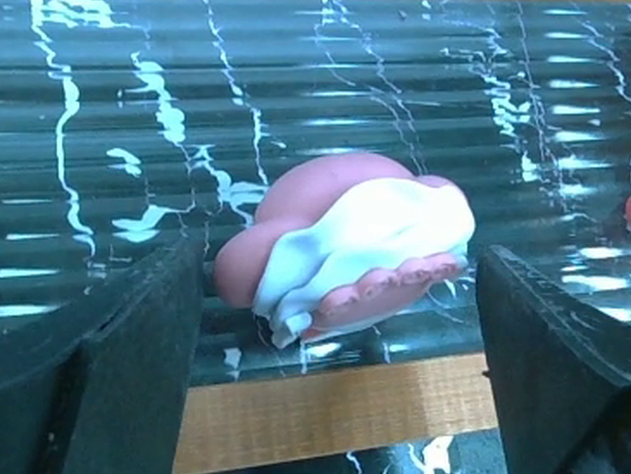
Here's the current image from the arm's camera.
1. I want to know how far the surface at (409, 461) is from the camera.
Roughly 19.6cm.
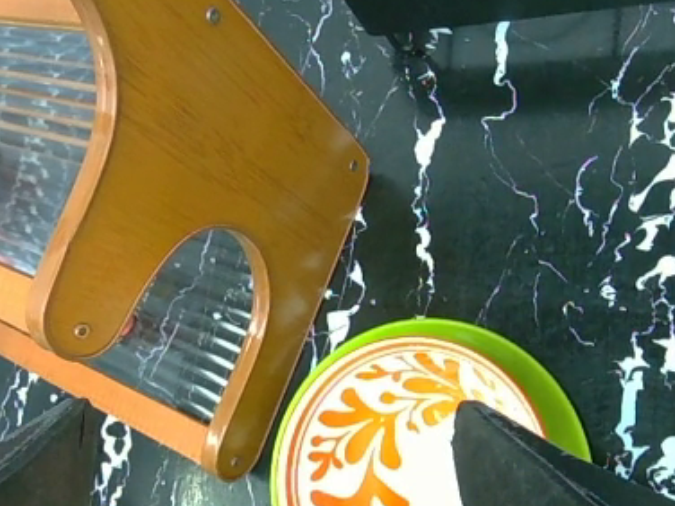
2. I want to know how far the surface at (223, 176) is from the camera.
Roughly 29.2cm.
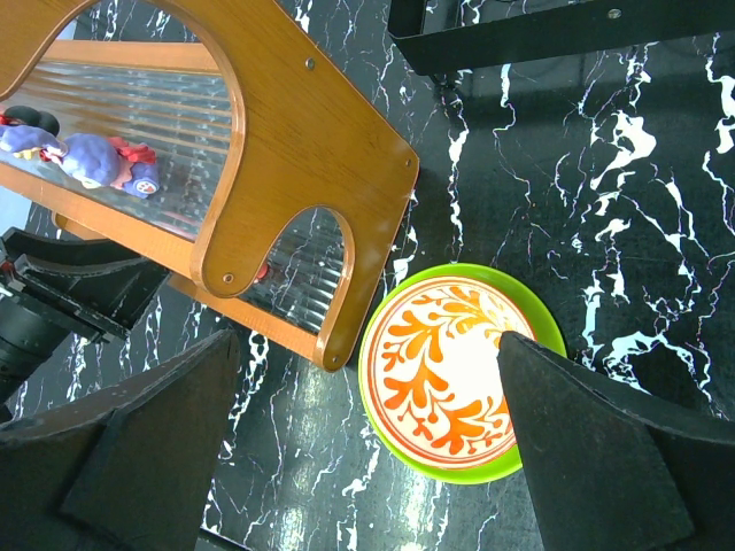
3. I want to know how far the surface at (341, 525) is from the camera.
Roughly 35.1cm.
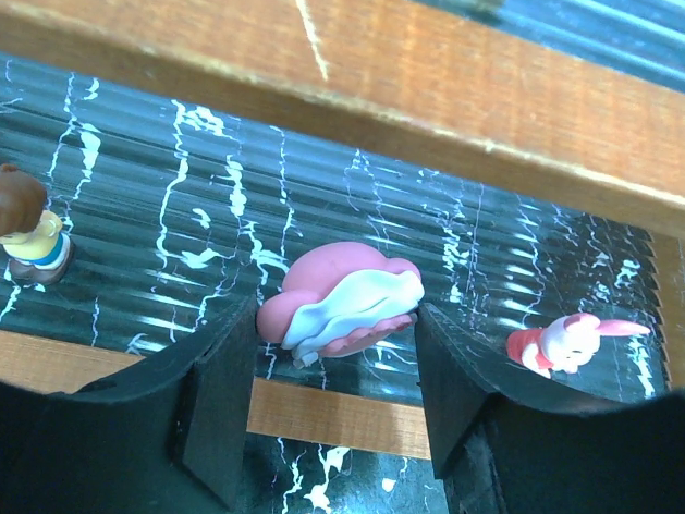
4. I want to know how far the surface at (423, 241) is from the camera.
Roughly 22.9cm.
